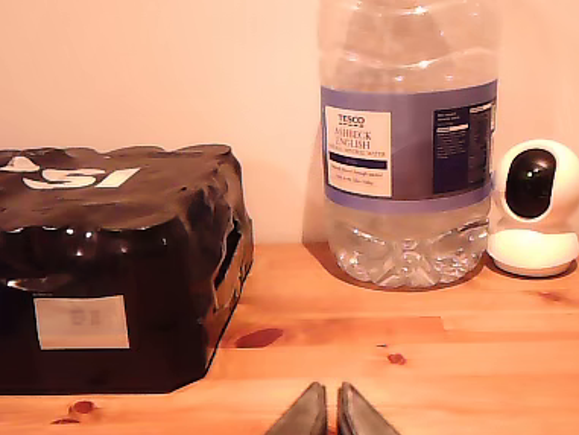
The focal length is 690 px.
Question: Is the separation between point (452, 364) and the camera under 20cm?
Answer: No

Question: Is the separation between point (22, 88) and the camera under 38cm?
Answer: No

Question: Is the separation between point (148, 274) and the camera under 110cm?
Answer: Yes

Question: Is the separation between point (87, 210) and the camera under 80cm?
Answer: Yes

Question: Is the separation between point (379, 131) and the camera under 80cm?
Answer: Yes

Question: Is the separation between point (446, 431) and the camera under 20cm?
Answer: No

